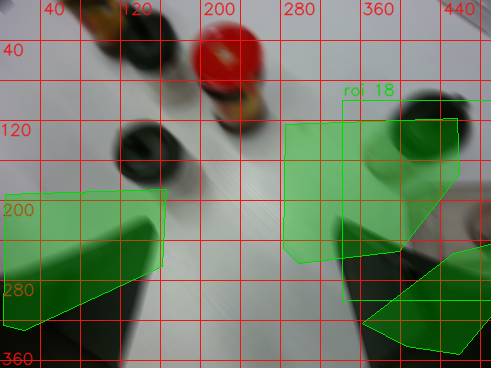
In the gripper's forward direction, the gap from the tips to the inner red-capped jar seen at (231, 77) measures 16.2 centimetres.
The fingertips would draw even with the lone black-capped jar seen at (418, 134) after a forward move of 12.6 centimetres.
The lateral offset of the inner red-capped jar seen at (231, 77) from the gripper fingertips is 1.1 centimetres to the left.
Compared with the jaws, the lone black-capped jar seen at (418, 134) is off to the right.
